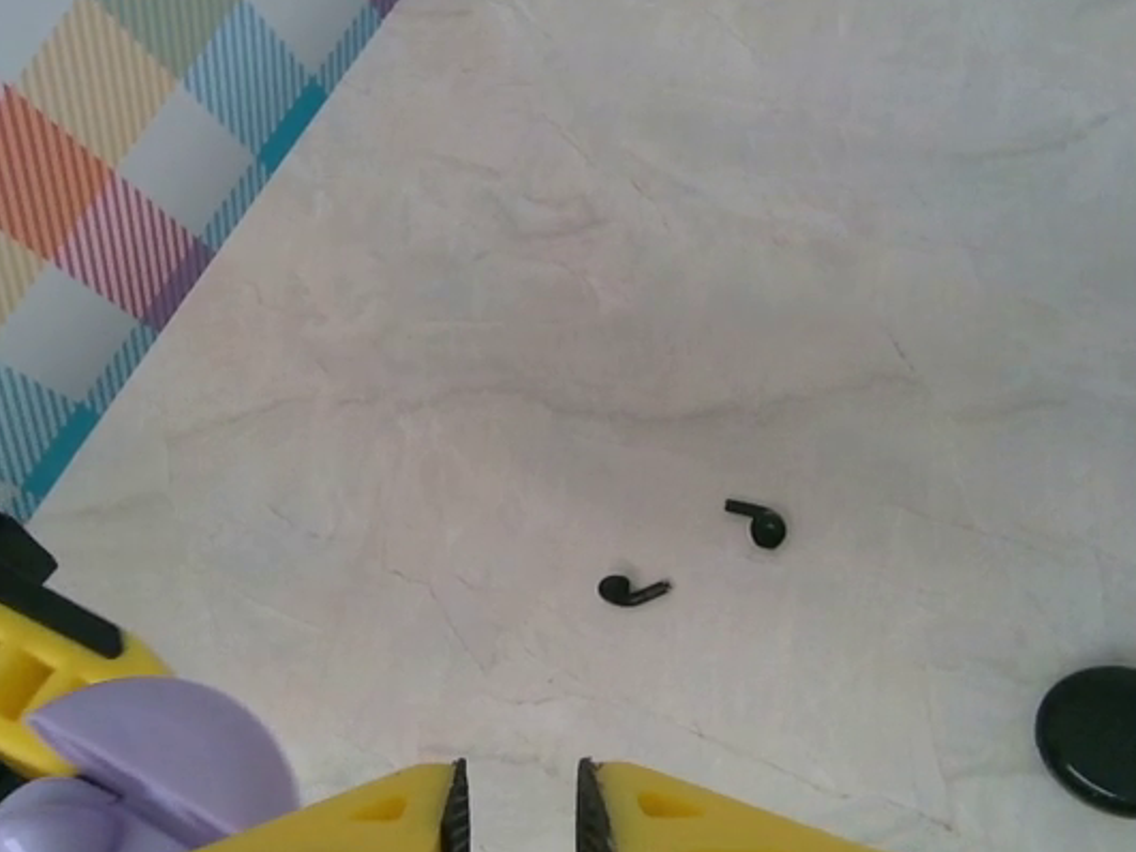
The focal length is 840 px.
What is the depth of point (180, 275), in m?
0.729
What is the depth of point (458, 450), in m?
0.480
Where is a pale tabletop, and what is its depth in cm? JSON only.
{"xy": [689, 230], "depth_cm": 46.1}
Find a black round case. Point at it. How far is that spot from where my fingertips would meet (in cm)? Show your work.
Where the fingertips would meet: at (521, 806), depth ≈ 9.3 cm
Black round case: at (1117, 741), depth ≈ 27.5 cm
Ahead = object depth − fingertip depth = 27.5 − 9.3 = 18.2 cm
Right of the fingertips ≈ 20.0 cm
Down from the fingertips ≈ 4.9 cm
Total distance = √(ahead² + right² + down²) = √(18.2² + 20.0² + 4.9²) = 27.5 cm
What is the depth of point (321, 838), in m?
0.072
